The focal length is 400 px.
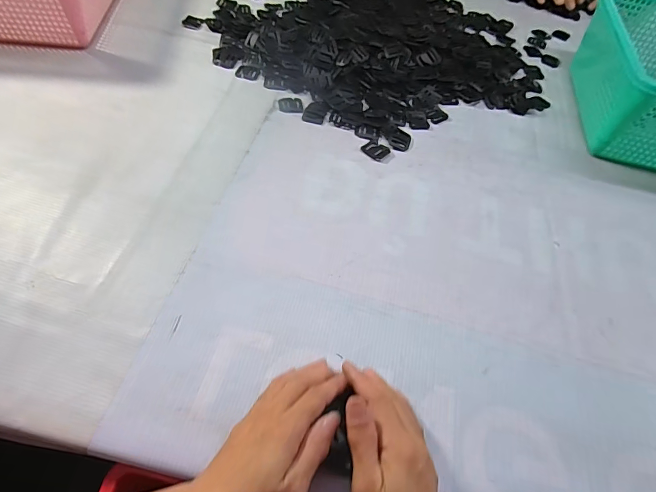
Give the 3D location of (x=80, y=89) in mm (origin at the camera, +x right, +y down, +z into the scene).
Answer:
(-357, -225, 543)

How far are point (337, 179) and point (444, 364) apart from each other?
0.251m

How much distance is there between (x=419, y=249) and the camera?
18.04 inches

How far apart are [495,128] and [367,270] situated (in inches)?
13.76

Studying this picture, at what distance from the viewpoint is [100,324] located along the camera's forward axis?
1.144 feet

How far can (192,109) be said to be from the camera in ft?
1.787

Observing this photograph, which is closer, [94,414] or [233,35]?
[94,414]

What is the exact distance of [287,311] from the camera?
39.0cm

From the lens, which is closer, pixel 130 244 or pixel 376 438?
pixel 376 438

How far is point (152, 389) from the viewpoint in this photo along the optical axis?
32.3 cm

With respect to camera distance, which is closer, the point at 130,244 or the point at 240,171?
the point at 130,244

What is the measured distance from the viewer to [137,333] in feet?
1.146

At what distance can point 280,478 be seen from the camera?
0.255 m

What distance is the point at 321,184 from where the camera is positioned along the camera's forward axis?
49.5 cm

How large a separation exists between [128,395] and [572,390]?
0.398 m

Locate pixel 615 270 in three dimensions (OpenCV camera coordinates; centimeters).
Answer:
(32.9, 2.9, 48.7)

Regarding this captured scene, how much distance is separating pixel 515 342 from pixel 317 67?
1.574ft

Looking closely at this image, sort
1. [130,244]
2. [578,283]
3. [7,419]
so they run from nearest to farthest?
[7,419] < [130,244] < [578,283]

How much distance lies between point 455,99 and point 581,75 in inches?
9.98

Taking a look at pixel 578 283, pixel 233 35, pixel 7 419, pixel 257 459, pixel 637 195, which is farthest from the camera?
pixel 233 35

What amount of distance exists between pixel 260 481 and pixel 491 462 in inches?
7.87

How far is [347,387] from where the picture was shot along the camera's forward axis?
325 mm

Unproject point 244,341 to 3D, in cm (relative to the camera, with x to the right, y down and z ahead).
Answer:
(-7.9, 9.0, 36.5)
